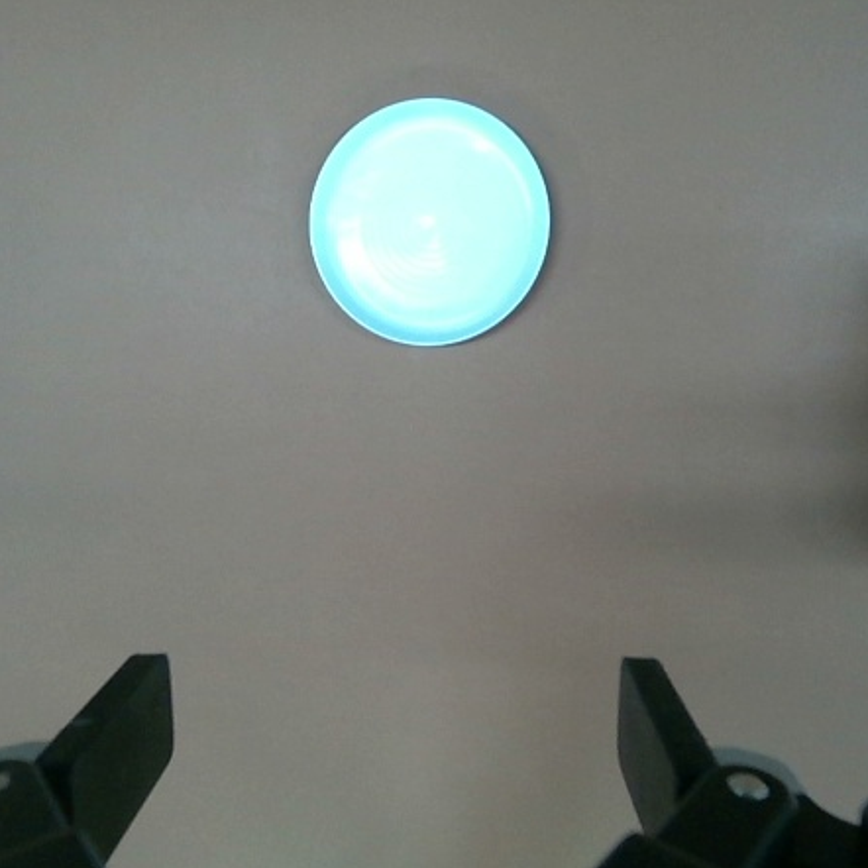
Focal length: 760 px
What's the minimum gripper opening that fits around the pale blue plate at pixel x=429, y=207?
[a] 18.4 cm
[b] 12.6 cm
a
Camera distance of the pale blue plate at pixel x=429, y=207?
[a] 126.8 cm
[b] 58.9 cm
b
